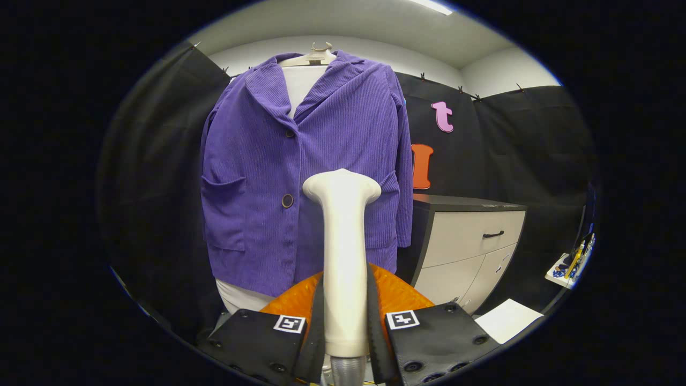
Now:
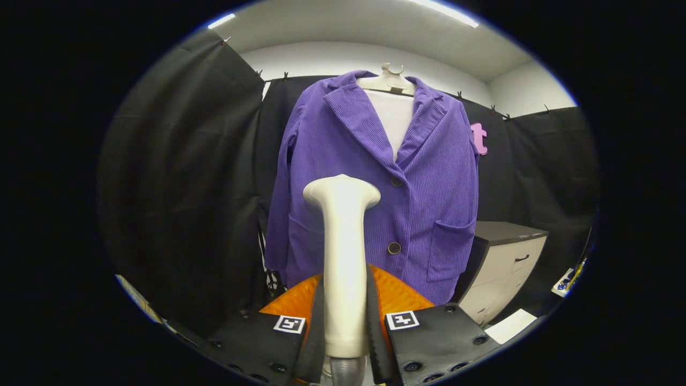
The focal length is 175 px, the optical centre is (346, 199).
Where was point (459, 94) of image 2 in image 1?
[421, 75]
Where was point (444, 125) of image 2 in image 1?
[355, 82]
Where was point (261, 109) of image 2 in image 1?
hidden
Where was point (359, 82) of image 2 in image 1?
[282, 62]
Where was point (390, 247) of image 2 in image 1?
[284, 201]
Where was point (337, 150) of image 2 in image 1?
[244, 117]
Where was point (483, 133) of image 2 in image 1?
[448, 111]
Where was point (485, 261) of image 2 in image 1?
[433, 230]
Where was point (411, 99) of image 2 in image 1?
[326, 67]
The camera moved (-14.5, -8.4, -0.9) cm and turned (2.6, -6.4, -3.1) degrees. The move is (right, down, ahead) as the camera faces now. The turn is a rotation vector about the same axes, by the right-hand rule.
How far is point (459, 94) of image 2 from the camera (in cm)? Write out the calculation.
Same point in image 1: (421, 75)
Lens distortion: too large to triangulate
Depth by eye ≈ 98.0 cm
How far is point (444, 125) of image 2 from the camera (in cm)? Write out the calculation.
Same point in image 1: (355, 82)
Lens distortion: too large to triangulate
Depth by eye ≈ 30.8 cm
